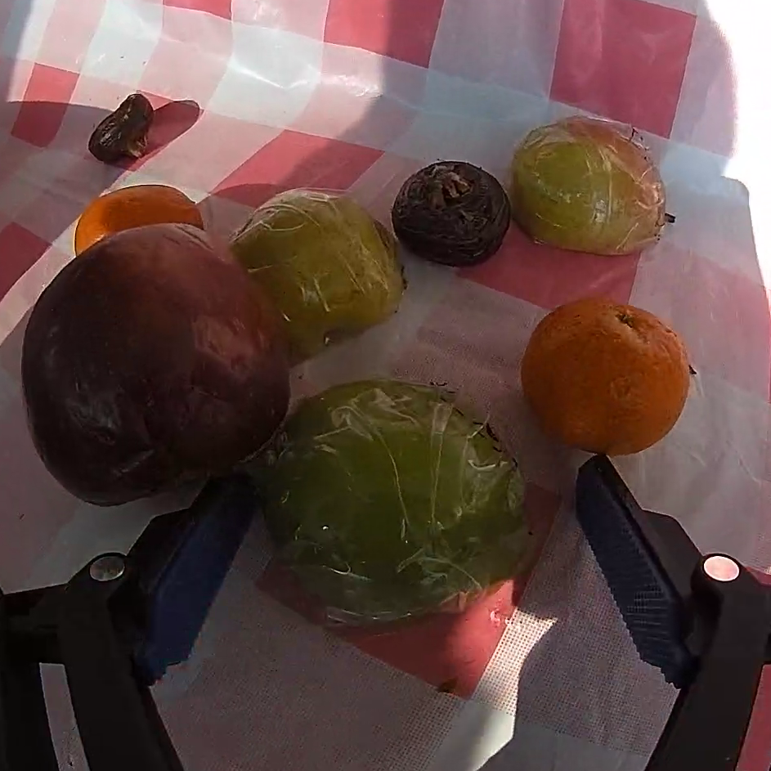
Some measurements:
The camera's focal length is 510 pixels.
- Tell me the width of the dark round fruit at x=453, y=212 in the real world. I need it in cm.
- Close to 3.8 centimetres.
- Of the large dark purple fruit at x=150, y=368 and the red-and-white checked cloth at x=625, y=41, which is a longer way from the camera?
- I'd go with the red-and-white checked cloth.
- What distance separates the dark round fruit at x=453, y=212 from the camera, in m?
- I'd say 0.157 metres.
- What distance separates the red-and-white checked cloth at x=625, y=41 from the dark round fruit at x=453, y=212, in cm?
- Roughly 10.9 centimetres.
